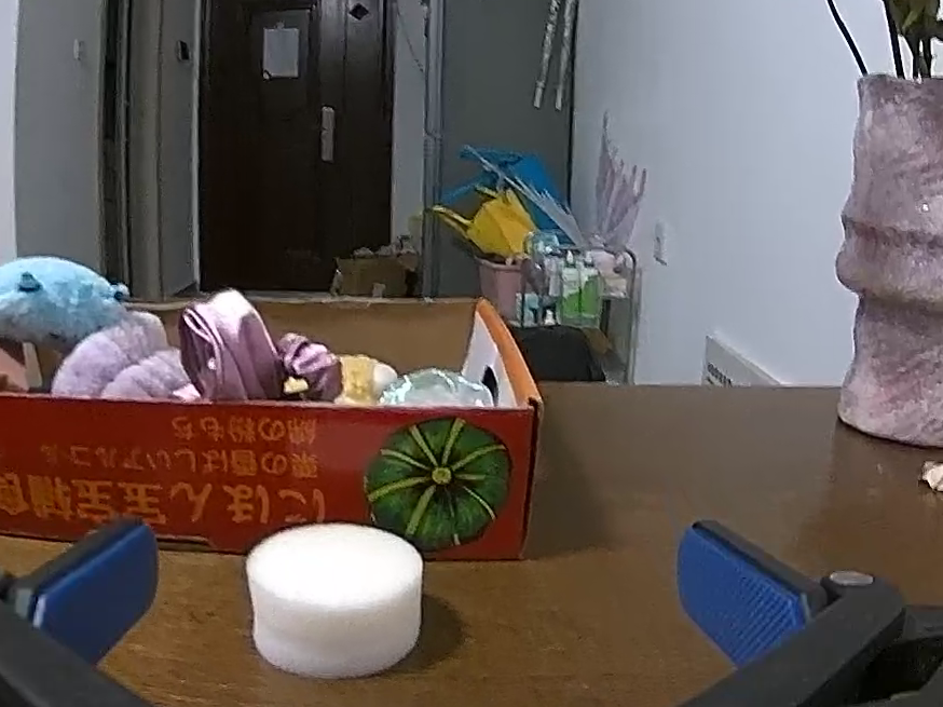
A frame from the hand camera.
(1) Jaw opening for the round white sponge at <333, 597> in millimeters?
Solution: 59 mm.
